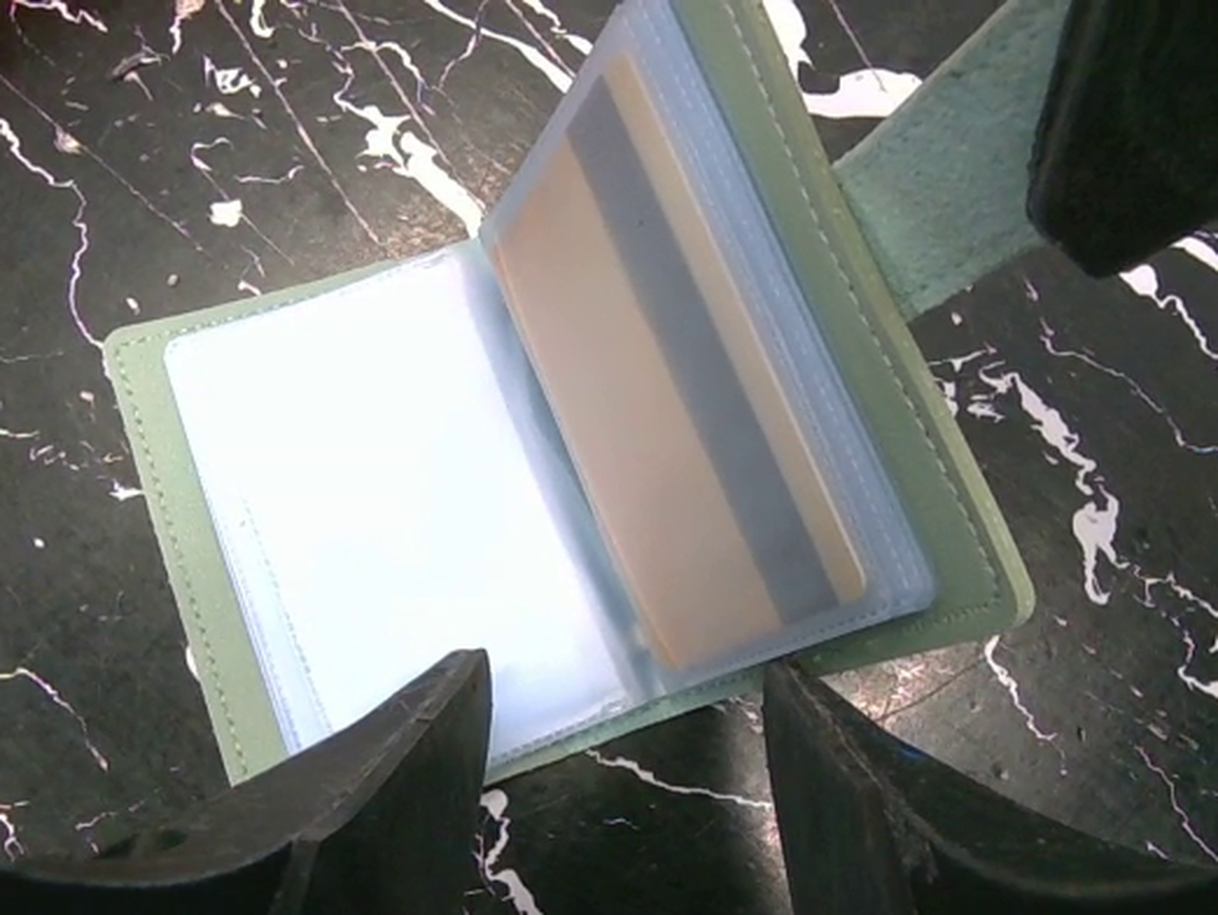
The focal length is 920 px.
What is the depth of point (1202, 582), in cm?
18.6
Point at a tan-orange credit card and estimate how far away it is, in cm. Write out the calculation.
Position in the image: (691, 456)
Edge pixels: (558, 144), (767, 633)
Span in the image = √((767 - 558)² + (633 - 144)²) = 532 px
True span ≈ 8.5 cm
Depth = focal length · true span / span in the image = 920 · 8.5 / 532 = 14.7 cm
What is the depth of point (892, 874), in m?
0.077
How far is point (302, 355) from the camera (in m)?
0.181
